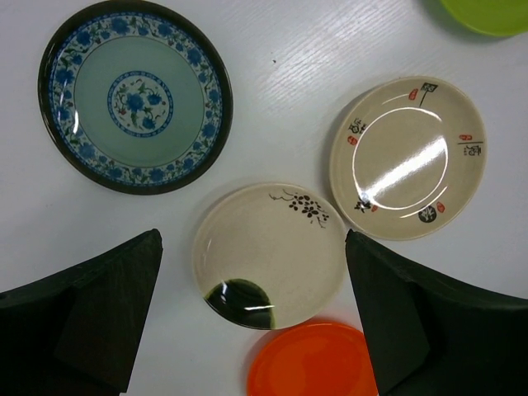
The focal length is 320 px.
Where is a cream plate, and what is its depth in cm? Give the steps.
Location: (407, 158)
Opposite edges: (347, 218), (468, 98)
Span in pixels = √((468 − 347)² + (218 − 98)²) = 170 px
Physical span ≈ 15.4 cm
Depth = focal length × physical span ÷ span in pixels = 320 × 15.4 ÷ 170 = 29.0 cm
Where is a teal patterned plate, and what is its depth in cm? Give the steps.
Location: (136, 98)
Opposite edges: (39, 97), (231, 97)
Span in pixels = 231 − 39 = 192 px
Physical span ≈ 15.1 cm
Depth = focal length × physical span ÷ span in pixels = 320 × 15.1 ÷ 192 = 25.2 cm
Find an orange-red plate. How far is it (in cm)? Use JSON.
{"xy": [319, 358], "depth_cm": 35.6}
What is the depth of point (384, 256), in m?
0.11
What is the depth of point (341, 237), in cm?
31.8
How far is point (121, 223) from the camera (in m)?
0.30
